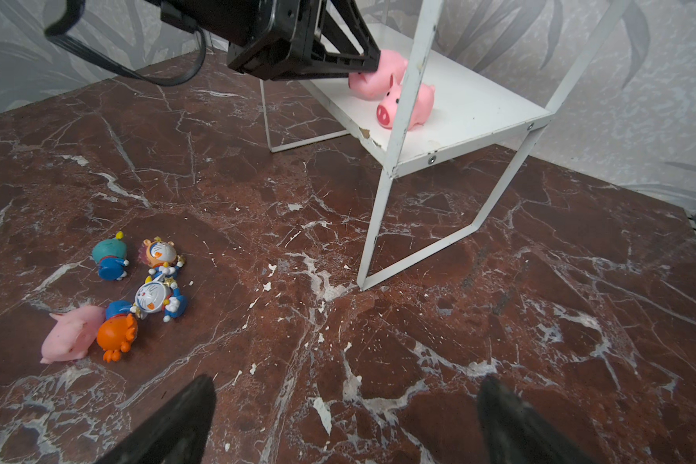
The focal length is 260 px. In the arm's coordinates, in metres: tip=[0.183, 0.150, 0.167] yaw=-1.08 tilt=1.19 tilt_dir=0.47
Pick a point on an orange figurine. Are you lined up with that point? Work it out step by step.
Orange figurine: at (118, 331)
Spot straight below the gripper: (328, 443)
Gap right in the image ≈ -0.187 m
Gap up in the image ≈ 0.074 m
Image right, in the arm's axes = (cos(yaw), sin(yaw)) = (cos(-1.08), sin(-1.08)) = (0.471, -0.882)
Image up, in the arm's axes = (-sin(yaw), cos(yaw)) = (0.882, 0.471)
Move = gap right · image right + gap up · image up = -0.187 · (0.471, -0.882) + 0.074 · (0.882, 0.471) = (-0.023, 0.200) m
New position = tip + move = (0.183, 0.150) + (-0.023, 0.200) = (0.160, 0.350) m
Distance to move = √((-0.023)² + 0.200²) = 0.201 m
Lined up (within 0.02 m)? 0.201 ≥ 0.02, so no
